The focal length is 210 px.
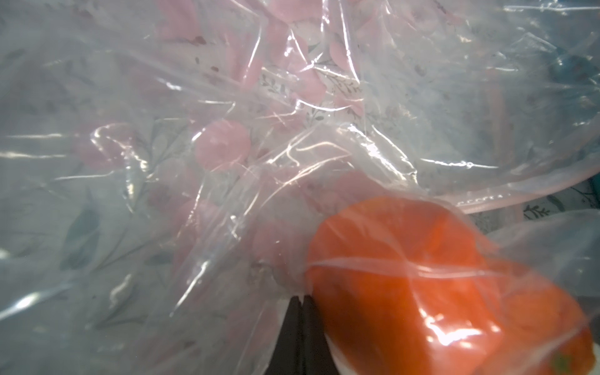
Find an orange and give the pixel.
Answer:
(389,276)

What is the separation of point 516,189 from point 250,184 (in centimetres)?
21.9

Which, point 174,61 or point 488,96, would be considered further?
point 488,96

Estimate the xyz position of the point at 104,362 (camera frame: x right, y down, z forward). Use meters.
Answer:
(-0.084, 0.070, 0.090)

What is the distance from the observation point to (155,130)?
0.377ft

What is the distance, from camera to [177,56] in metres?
0.13

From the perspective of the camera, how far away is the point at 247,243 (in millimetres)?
114

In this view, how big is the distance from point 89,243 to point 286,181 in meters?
0.10

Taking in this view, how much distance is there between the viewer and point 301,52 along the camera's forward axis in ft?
0.49

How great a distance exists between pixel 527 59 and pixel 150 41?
13.90 inches

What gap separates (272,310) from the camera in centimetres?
11.1

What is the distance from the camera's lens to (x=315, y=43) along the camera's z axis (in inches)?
6.12

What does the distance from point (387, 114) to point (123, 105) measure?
168 millimetres

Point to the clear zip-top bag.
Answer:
(227, 227)

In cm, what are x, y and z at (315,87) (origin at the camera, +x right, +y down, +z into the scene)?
(1.0, -6.5, 14.7)

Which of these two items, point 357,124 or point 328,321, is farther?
point 357,124

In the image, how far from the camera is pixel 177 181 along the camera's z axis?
0.368ft

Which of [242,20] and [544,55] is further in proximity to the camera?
[544,55]

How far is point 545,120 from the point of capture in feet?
0.69
